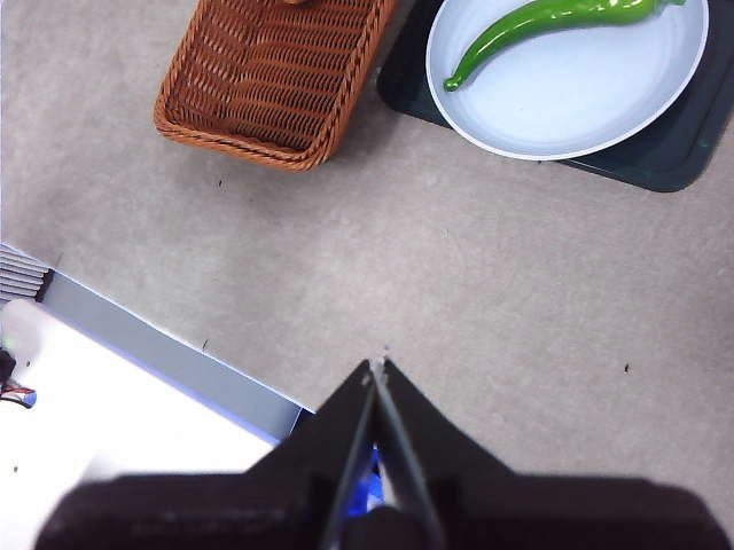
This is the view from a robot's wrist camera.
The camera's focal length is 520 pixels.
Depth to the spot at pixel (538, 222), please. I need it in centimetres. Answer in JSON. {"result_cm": 39}
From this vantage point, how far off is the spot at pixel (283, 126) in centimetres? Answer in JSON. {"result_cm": 49}
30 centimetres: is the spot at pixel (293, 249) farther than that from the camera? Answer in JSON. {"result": true}
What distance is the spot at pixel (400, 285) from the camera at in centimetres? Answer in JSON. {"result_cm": 42}
